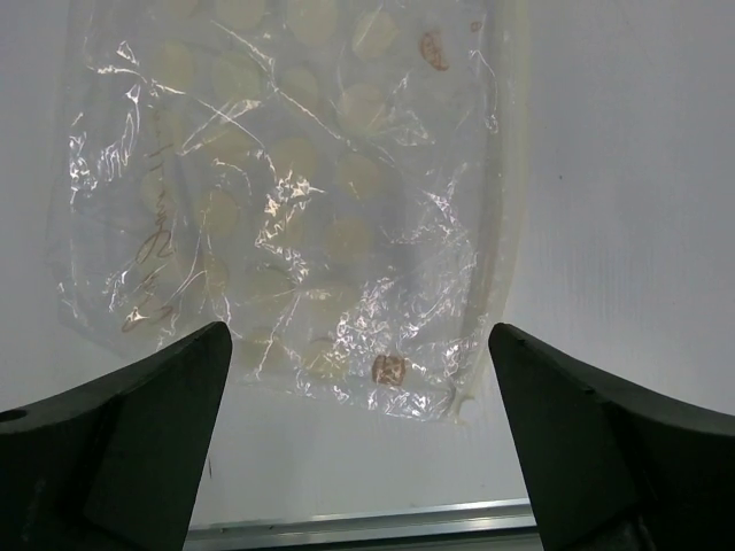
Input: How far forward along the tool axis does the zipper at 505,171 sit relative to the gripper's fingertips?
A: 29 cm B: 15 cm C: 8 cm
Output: B
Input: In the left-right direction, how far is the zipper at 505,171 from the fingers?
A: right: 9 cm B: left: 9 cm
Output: A
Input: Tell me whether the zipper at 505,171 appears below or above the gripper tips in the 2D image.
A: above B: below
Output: A
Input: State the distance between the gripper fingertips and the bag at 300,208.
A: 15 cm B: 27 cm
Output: A
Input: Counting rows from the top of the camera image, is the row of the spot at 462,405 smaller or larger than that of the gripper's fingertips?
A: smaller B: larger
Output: B
